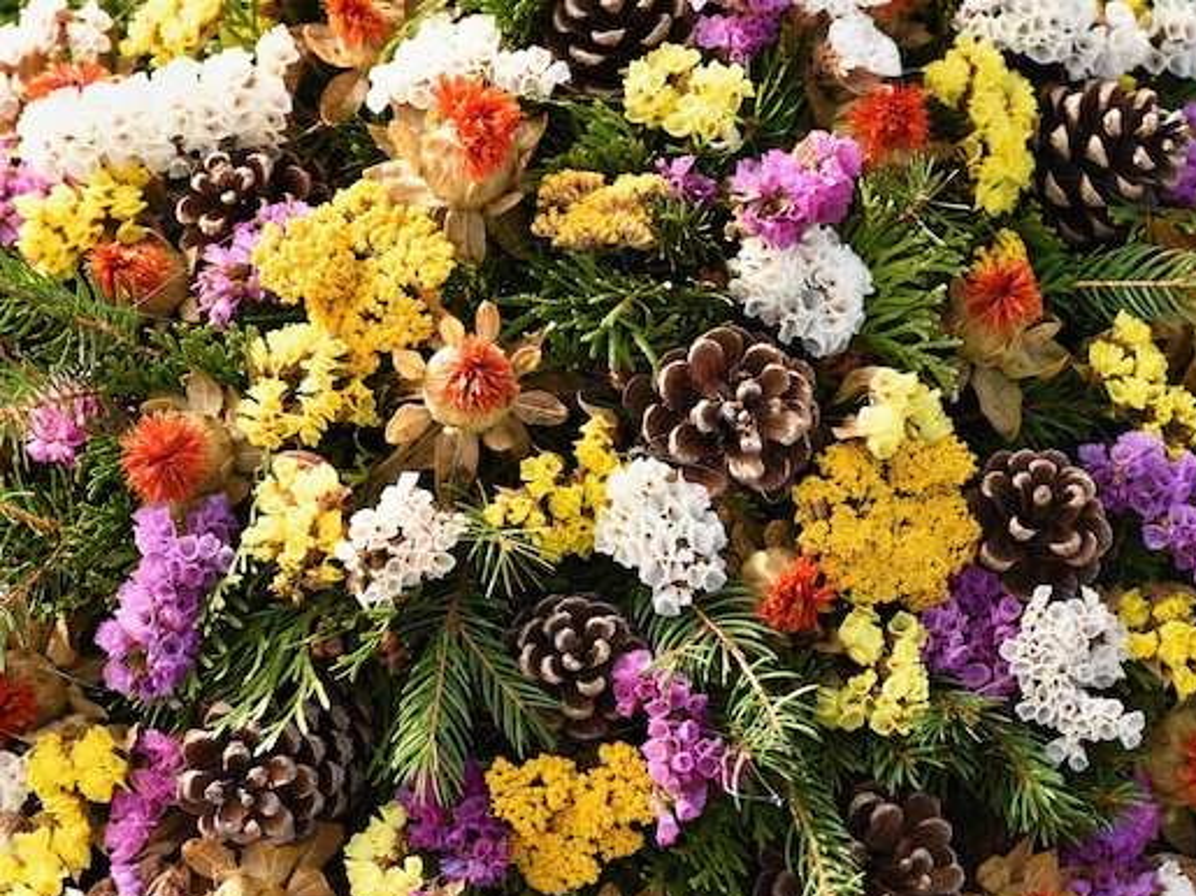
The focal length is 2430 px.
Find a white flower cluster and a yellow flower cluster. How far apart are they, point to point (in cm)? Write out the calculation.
White flower cluster: pixel (163, 114), depth ~ 61.2 cm
Yellow flower cluster: pixel (361, 270), depth ~ 59.3 cm
Gap in the image plane ~ 6.7 cm
Depth gap = 61.2 - 59.3 = 1.9 cm
Distance = sqrt(gap in the image plane**2 + depth gap**2) = sqrt(6.7**2 + 1.9**2) = 7.0 cm
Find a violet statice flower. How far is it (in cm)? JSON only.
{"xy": [166, 597], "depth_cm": 57.4}
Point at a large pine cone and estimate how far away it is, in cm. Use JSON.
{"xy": [730, 412], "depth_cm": 57.6}
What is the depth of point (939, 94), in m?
0.628
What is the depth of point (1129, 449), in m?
0.610
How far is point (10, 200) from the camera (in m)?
0.630
